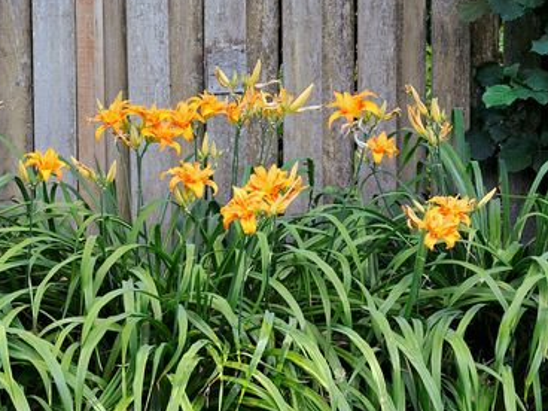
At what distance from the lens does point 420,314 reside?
383 cm

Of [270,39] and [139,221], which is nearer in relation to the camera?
[139,221]

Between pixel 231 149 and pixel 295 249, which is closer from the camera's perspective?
pixel 295 249

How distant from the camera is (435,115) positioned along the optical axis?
3.66m

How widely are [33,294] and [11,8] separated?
1.42m

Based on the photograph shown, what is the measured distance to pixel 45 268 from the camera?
3.81 metres

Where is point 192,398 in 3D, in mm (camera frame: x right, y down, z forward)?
(-216, 512, 3397)

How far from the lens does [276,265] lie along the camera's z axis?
3.79m

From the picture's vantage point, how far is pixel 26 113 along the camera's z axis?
4646 millimetres

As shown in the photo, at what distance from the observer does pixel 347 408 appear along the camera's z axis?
324 cm

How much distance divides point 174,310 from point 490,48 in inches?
79.9

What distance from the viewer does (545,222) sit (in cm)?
397

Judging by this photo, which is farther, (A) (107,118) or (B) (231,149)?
(B) (231,149)

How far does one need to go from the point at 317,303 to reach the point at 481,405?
61 cm

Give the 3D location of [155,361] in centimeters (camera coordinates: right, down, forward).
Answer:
(-31, 40, 331)

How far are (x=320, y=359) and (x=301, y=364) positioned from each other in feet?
0.18

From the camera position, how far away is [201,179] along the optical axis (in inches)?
131

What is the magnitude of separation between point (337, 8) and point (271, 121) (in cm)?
111

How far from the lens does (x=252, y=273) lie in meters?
3.68

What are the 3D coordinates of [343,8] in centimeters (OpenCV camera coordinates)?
(26, -75, 481)

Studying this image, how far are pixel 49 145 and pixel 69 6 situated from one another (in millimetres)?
510
